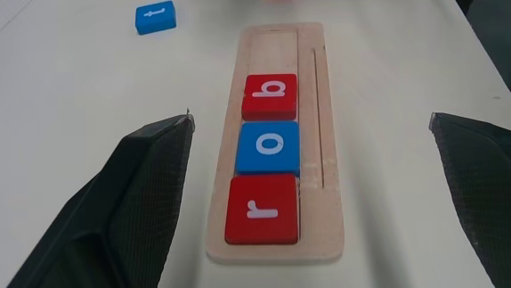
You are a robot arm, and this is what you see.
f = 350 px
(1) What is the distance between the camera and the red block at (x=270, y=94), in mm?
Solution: about 198 mm
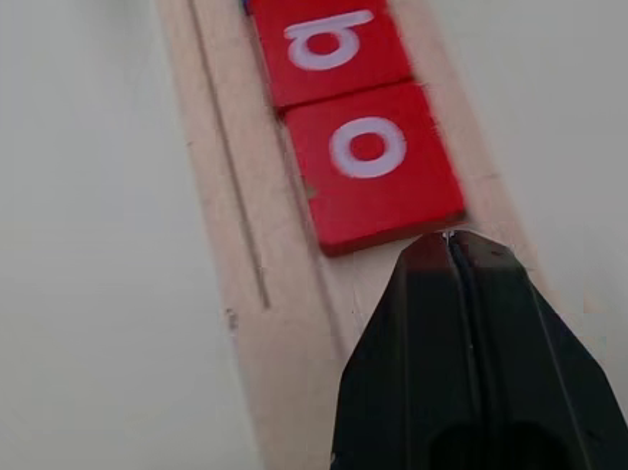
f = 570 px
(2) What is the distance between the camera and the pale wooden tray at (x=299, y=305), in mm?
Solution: about 107 mm
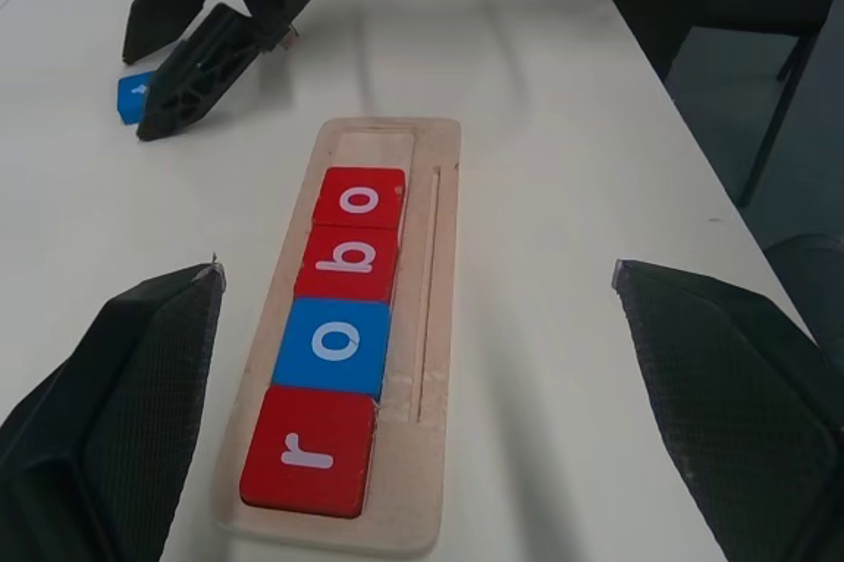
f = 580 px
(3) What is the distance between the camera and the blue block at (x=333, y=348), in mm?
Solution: about 167 mm
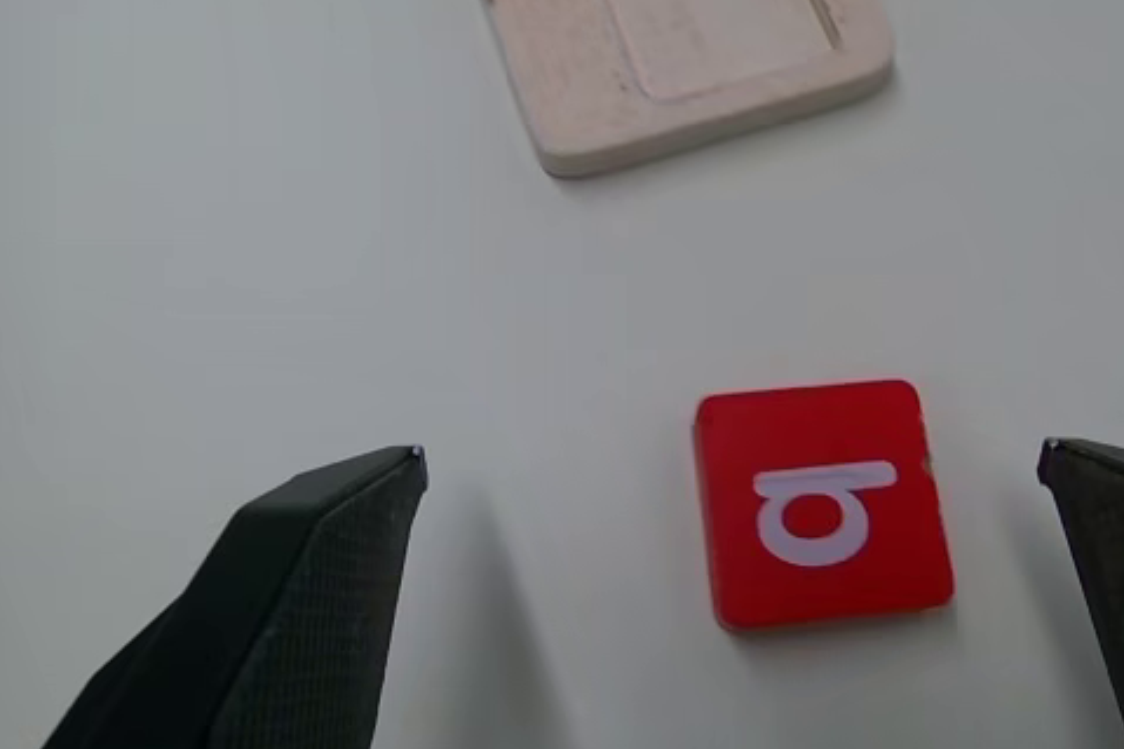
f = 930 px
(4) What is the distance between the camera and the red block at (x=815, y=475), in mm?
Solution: about 118 mm
